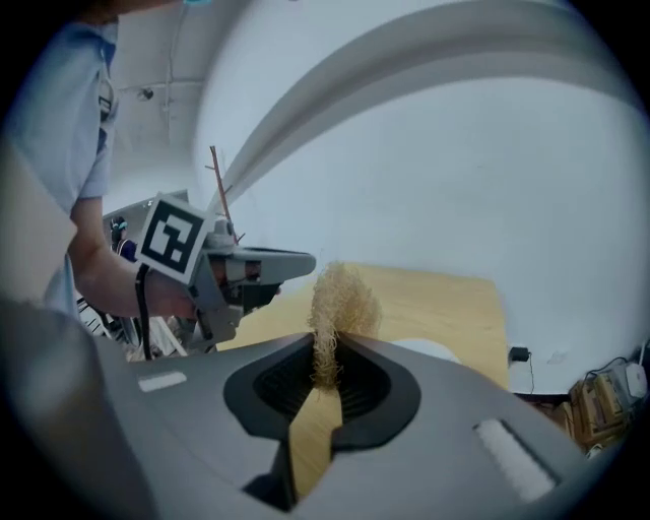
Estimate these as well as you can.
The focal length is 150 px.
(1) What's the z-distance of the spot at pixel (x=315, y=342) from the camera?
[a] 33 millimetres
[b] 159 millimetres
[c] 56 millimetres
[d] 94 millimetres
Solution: [d] 94 millimetres
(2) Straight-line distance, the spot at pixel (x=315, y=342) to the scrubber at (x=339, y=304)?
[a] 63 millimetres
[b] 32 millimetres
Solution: [b] 32 millimetres
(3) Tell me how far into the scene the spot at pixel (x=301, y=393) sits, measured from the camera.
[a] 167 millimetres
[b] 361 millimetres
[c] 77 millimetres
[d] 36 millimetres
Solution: [c] 77 millimetres
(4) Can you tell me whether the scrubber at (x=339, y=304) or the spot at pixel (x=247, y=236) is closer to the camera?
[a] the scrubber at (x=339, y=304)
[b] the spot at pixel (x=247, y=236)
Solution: [a] the scrubber at (x=339, y=304)
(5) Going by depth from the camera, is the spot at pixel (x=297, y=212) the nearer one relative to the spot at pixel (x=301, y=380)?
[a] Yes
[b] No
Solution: [b] No
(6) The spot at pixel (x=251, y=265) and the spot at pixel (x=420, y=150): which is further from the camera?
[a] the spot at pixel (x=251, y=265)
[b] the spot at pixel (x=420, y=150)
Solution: [b] the spot at pixel (x=420, y=150)
